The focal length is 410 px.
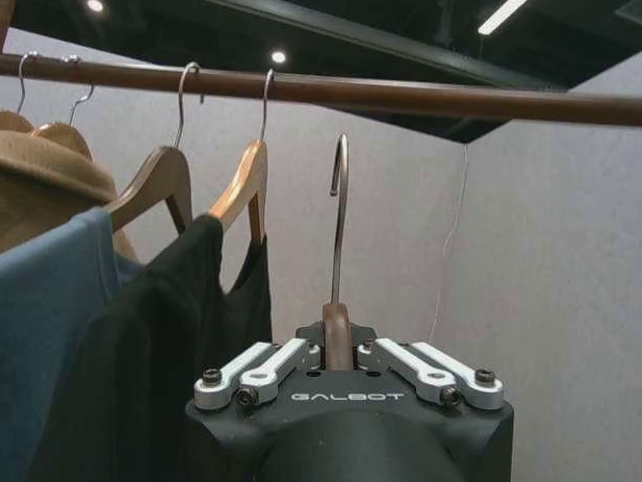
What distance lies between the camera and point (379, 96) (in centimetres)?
34.6

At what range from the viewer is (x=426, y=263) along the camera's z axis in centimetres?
104.9

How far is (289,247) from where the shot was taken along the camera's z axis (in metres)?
1.107

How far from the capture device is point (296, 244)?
1.111m

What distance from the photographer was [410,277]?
1042mm

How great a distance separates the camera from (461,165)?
1073mm

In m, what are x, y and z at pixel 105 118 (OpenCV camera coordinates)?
(-0.575, -0.328, 1.074)

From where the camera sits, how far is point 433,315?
103.3cm

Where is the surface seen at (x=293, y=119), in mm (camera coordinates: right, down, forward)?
(-77, -343, 1151)

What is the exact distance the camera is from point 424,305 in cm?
103.2

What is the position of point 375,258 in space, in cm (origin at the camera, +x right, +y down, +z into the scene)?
(14.1, 4.6, 107.3)

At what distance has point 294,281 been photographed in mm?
1101
